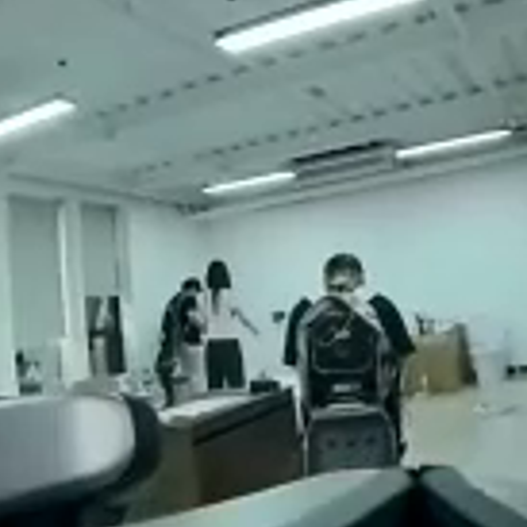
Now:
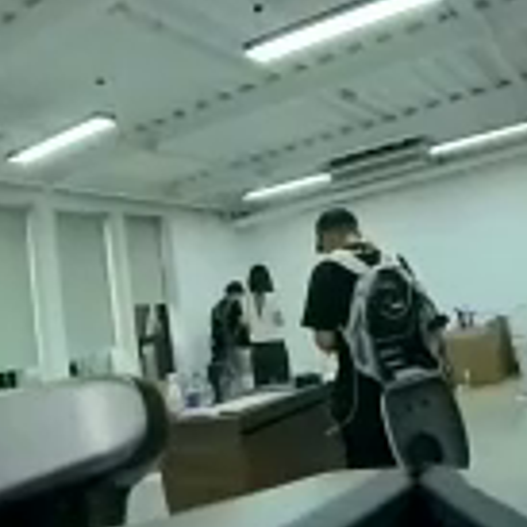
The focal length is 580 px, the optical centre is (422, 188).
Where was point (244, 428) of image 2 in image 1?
[198, 435]
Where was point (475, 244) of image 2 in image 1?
[436, 251]
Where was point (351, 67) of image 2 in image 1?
[323, 63]
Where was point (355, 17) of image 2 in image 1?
[332, 12]
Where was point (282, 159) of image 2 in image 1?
[245, 154]
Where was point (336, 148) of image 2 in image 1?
[301, 145]
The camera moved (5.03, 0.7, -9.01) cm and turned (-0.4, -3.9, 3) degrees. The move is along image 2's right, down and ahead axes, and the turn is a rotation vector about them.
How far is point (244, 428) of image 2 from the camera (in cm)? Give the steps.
Match in image 1: (198, 435)
Lens distortion: too large to triangulate
Depth by eye: about 212.5 cm
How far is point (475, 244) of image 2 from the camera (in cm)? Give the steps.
Match in image 1: (436, 251)
Lens distortion: small
Without the rotation = (436, 251) rotated by (0.4, 3.9, -3) degrees = (479, 245)
Shift in x = 479 - 475 = 4 px, too small to triangulate
Depth by eye: about 544.4 cm
